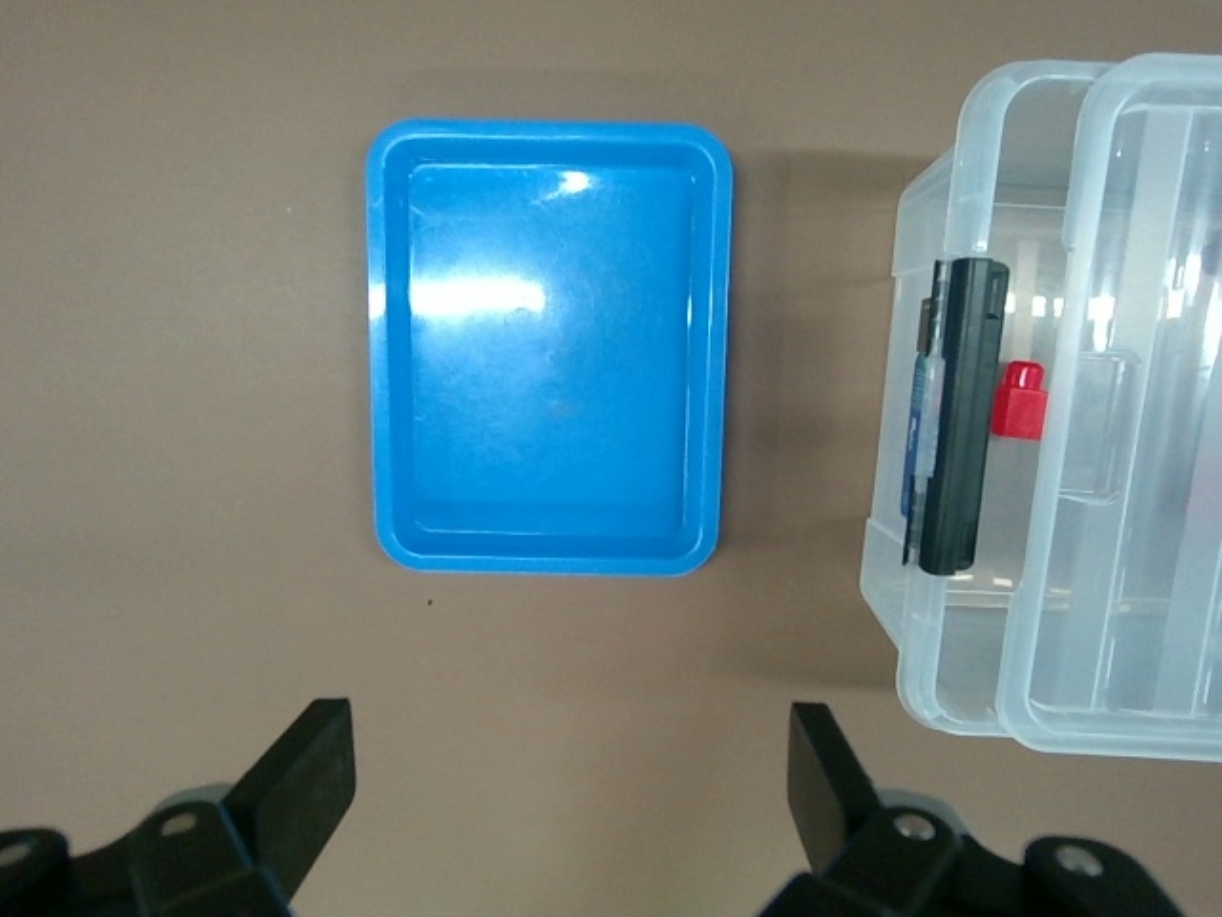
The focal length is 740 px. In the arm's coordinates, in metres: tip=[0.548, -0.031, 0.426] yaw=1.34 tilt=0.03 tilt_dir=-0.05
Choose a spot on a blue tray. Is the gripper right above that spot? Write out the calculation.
Blue tray: at (550, 346)
Going straight down, the gripper lands at: (602, 482)
Offset right in the picture ≈ -0.038 m
Offset up in the picture ≈ 0.108 m
Picture right, in the arm's axes = (cos(yaw), sin(yaw)) = (cos(1.34), sin(1.34)) = (0.229, 0.973)
Picture up, in the arm's axes = (-sin(yaw), cos(yaw)) = (-0.973, 0.229)
Move = offset right × picture right + offset up × picture up = -0.038 × (0.229, 0.973) + 0.108 × (-0.973, 0.229) = (-0.114, -0.012) m
Target = tip + move = (0.548, -0.031) + (-0.114, -0.012) = (0.434, -0.043) m
Distance to move = √((-0.114)² + (-0.012)²) = 0.115 m
Lined up (within 0.02 m)? 0.115 ≥ 0.02, so no
